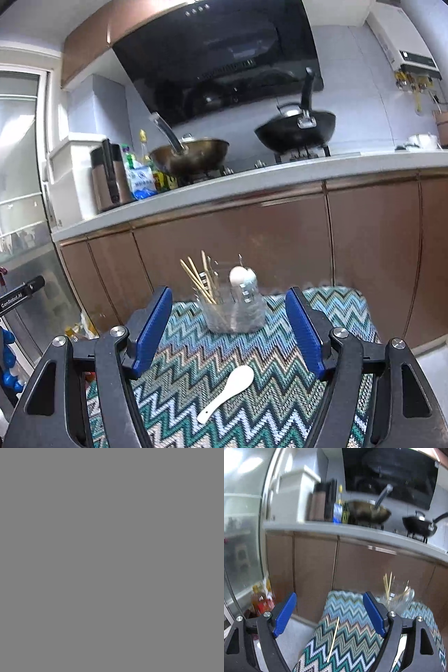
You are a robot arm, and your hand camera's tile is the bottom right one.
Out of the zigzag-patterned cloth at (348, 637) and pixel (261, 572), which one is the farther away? pixel (261, 572)
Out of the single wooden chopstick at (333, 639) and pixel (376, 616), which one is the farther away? single wooden chopstick at (333, 639)
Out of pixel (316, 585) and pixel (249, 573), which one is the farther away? pixel (249, 573)
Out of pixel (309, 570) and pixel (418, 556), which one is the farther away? pixel (309, 570)
